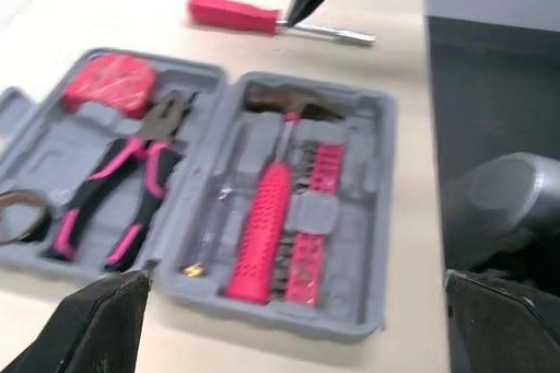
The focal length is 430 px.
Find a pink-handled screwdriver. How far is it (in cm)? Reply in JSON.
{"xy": [229, 11], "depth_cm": 38.3}
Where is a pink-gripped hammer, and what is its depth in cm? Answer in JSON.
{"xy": [260, 225], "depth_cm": 24.3}
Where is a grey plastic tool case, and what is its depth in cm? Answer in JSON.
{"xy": [51, 161], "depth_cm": 28.3}
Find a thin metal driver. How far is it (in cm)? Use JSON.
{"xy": [208, 240], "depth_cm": 24.3}
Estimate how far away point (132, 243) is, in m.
0.23
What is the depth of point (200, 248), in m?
0.24
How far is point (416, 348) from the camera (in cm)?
22.5
